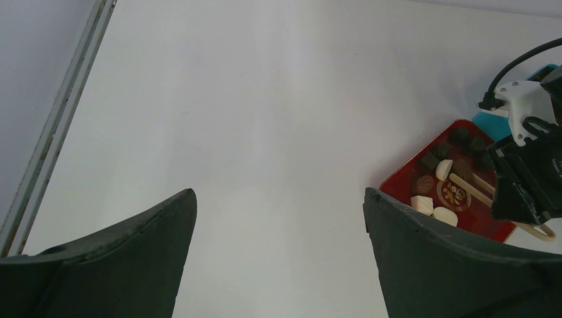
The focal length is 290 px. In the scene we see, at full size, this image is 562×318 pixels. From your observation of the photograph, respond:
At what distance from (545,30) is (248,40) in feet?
2.115

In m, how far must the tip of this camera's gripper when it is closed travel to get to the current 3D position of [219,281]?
0.247

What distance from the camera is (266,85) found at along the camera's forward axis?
1.541 ft

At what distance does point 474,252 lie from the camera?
66 millimetres

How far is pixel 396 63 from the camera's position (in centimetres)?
52.4

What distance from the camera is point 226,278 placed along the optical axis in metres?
0.348

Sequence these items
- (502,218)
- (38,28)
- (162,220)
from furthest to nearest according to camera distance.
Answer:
1. (38,28)
2. (502,218)
3. (162,220)

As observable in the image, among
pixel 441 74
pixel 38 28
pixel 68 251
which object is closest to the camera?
pixel 68 251

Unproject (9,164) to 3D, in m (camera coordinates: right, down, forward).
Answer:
(-0.363, 0.006, 0.376)

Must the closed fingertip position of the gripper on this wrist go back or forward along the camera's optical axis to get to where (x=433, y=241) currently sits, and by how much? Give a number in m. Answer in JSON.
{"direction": "back", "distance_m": 0.068}

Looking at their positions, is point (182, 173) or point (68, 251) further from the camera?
point (182, 173)

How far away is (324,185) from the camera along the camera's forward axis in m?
0.412

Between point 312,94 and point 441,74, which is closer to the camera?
point 312,94

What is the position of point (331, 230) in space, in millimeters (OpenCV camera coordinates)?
(66, 95, 387)

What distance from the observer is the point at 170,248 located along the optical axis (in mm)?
113

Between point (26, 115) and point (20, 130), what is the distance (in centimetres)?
2.4

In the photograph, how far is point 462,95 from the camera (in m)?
0.514

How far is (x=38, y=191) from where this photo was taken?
371 millimetres

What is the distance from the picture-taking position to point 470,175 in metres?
0.440

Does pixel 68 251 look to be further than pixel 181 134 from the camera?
No

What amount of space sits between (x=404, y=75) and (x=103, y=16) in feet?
1.814

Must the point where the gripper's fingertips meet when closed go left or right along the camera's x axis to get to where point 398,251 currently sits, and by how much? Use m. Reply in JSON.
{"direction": "right", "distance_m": 0.044}

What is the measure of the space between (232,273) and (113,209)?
0.174 meters

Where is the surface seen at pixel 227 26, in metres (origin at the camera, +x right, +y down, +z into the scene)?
(-0.099, -0.242, 0.512)

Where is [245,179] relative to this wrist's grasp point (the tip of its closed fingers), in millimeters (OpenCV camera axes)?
(-50, 10, 251)

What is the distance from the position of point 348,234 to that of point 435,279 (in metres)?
0.318

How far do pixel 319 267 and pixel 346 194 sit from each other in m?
0.110
